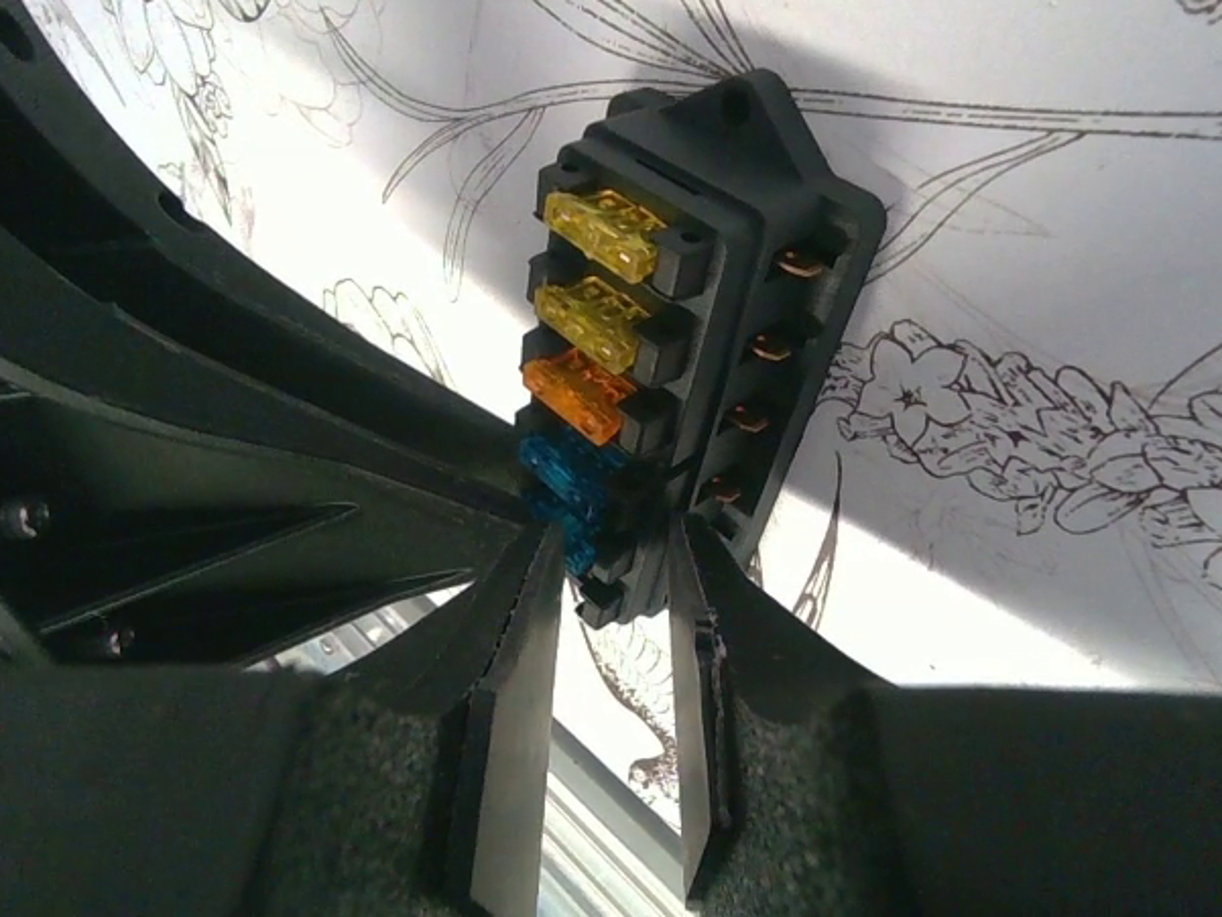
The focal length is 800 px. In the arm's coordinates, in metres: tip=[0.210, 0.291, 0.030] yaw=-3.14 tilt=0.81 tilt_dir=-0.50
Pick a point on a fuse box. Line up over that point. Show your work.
Fuse box: at (696, 277)
Where the gripper would land: (594, 532)
Error right in the picture ~ 0.020 m
Error up in the picture ~ 0.054 m
Picture right, in the arm's axes = (cos(yaw), sin(yaw)) = (cos(-3.14), sin(-3.14)) = (-1.000, -0.002)
Picture up, in the arm's axes = (-sin(yaw), cos(yaw)) = (0.002, -1.000)
Move = error right * picture right + error up * picture up = 0.020 * (-1.000, -0.002) + 0.054 * (0.002, -1.000) = (-0.020, -0.054) m
New position = tip + move = (0.210, 0.291) + (-0.020, -0.054) = (0.190, 0.237) m
Distance to move = sqrt((-0.020)**2 + (-0.054)**2) = 0.058 m
Lined up already (within 0.02 m)? 0.058 >= 0.02, so no
